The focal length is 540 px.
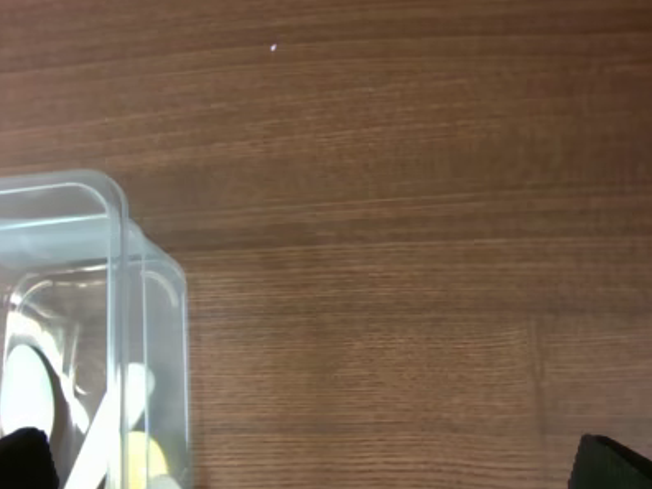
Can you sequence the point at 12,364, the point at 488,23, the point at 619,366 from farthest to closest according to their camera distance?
the point at 488,23, the point at 12,364, the point at 619,366

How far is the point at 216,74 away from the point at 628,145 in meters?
0.240

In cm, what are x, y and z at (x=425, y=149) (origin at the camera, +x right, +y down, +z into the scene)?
(5.6, -5.4, 30.5)

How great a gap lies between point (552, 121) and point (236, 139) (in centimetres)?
18.0

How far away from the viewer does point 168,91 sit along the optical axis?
1.093ft

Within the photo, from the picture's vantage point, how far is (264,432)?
271mm

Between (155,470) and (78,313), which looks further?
(78,313)

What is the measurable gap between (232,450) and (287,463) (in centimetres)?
2.9

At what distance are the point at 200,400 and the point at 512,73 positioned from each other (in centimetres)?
25.4

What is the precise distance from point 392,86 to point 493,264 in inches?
4.70

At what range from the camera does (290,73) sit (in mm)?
327

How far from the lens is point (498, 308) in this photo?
0.277 m

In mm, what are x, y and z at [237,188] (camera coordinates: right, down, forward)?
(-51, -32, 310)

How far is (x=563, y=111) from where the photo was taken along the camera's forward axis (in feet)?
0.993

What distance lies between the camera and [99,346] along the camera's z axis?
29.1cm

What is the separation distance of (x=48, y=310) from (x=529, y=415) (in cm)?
26.6

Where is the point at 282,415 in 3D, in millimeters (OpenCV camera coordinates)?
(-23, 88, 272)

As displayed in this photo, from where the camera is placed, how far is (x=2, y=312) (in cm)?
30.2

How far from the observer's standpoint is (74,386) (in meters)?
0.286

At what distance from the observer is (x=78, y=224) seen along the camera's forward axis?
249mm

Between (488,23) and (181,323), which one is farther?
(488,23)

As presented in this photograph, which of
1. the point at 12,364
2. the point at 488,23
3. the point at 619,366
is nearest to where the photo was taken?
the point at 619,366

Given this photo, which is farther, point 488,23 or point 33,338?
point 488,23
